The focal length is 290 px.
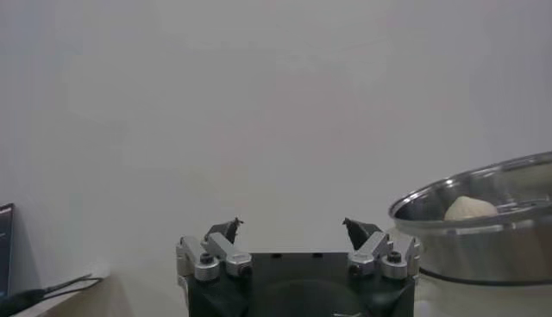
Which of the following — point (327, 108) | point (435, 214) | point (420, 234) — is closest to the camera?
point (420, 234)

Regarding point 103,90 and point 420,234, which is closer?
point 420,234

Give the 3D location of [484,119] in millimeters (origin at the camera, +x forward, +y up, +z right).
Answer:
(726, 113, 536)

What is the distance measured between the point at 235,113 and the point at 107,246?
1.573ft

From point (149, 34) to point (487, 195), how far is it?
80.4cm

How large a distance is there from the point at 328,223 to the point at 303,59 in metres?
0.412

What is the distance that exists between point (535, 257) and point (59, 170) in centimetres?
92.5

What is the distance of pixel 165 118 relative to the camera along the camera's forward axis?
705mm

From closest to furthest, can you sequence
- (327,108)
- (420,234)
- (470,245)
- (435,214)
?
(470,245), (420,234), (435,214), (327,108)

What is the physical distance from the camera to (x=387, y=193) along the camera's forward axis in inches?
28.29

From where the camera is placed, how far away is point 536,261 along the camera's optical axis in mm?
272

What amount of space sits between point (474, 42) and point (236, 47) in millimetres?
589

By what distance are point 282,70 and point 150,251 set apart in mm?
566

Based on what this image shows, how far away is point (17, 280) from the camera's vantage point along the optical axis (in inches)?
29.65

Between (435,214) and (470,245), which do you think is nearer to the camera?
(470,245)

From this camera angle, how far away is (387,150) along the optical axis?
2.338 feet

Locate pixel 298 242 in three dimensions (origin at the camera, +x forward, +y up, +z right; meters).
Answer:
(0.721, -0.201, 0.058)

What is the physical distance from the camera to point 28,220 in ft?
2.413

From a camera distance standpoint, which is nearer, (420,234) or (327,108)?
(420,234)

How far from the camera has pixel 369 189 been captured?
716 millimetres

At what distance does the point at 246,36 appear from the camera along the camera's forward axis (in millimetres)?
689

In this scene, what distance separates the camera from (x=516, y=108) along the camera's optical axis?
722 mm

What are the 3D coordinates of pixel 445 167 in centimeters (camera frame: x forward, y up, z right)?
(72.3, -1.1, 43.3)
